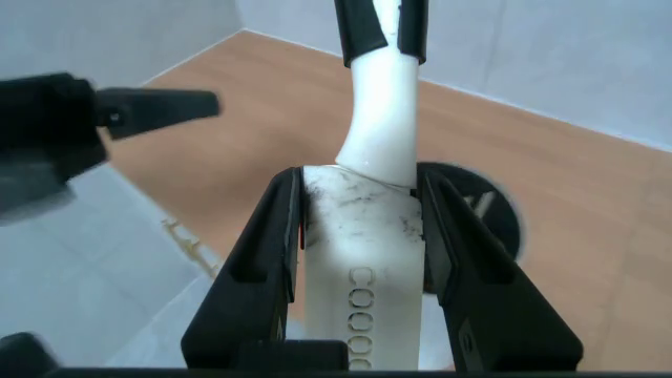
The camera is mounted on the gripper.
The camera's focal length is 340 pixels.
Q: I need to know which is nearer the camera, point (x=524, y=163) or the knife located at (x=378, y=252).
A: knife located at (x=378, y=252)
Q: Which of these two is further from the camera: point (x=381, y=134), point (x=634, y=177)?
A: point (x=634, y=177)
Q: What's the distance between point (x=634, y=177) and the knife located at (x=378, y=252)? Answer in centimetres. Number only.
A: 65.0
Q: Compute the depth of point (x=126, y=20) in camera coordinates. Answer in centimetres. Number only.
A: 82.4
